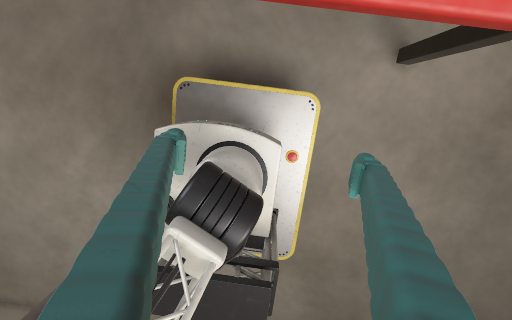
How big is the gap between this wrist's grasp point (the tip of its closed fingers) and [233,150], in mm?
363

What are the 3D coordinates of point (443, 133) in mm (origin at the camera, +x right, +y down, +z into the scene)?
(840, -119, 1144)

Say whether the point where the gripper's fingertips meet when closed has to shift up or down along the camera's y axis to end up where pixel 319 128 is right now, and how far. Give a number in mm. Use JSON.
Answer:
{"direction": "up", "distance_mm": 144}

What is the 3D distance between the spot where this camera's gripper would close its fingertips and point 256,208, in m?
0.195

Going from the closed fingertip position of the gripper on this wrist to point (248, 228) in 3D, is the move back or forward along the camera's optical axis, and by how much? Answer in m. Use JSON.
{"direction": "forward", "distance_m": 0.151}

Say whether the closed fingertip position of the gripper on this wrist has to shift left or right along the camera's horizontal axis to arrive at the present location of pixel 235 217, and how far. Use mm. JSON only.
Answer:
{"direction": "left", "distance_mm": 51}

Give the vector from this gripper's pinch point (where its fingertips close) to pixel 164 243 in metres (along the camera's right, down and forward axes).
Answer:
(-0.157, 0.130, 0.096)

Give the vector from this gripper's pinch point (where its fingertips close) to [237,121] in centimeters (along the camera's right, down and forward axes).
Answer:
(-7.9, -13.5, 59.5)

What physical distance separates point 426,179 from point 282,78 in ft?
2.693

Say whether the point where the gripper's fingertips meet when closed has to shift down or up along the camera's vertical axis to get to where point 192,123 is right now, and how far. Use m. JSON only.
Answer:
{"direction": "up", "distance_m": 0.100}

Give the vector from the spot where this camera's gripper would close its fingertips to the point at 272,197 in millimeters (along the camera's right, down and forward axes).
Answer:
(34, 109, 436)

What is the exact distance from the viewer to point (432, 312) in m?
0.075

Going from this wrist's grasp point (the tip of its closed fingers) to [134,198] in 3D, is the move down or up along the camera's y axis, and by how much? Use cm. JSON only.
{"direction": "down", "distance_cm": 1.8}

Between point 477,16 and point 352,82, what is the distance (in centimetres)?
78.6

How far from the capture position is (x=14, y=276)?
1446mm

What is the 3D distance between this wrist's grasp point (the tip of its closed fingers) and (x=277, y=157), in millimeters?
411

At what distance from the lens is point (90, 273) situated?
0.073 meters

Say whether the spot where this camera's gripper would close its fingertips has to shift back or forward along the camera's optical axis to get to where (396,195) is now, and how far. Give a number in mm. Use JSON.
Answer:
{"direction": "back", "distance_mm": 126}

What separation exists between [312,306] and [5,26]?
2002 millimetres

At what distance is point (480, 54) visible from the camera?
106.2 centimetres
